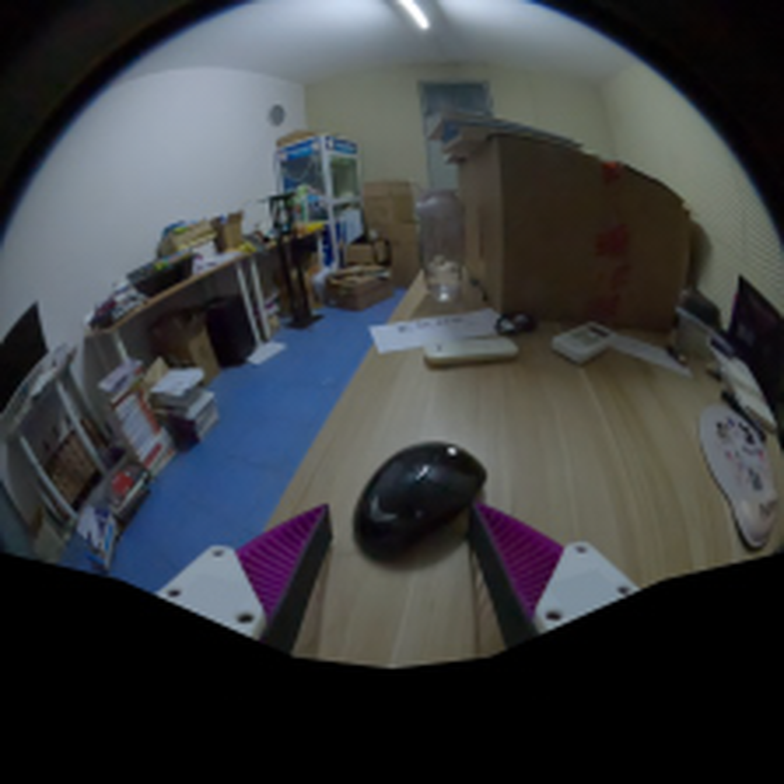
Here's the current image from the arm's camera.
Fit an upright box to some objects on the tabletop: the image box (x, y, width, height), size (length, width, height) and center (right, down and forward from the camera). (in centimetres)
- black computer mouse: [354, 441, 132, 119], [10.0, 5.7, 3.0], [1.7, 7.3, 20.5] cm

